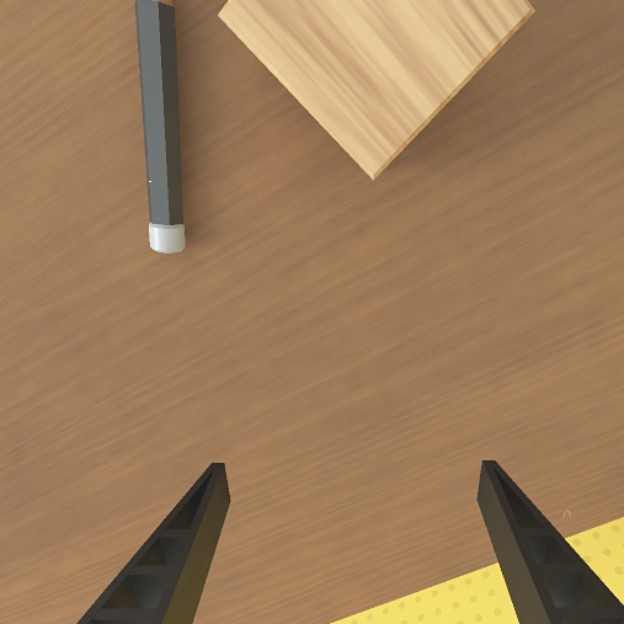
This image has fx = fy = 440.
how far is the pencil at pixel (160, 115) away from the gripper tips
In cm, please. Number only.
11.6

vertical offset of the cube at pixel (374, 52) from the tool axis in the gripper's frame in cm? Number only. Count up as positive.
10.8

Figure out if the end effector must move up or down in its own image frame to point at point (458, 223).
up

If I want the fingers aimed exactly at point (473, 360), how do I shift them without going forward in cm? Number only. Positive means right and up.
[4.4, 1.9]

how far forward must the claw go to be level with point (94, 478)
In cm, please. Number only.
3.9

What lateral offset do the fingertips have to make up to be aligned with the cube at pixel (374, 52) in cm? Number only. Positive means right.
0.3

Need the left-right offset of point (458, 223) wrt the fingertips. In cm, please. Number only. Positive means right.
3.3

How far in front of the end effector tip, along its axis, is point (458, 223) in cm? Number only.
4.2

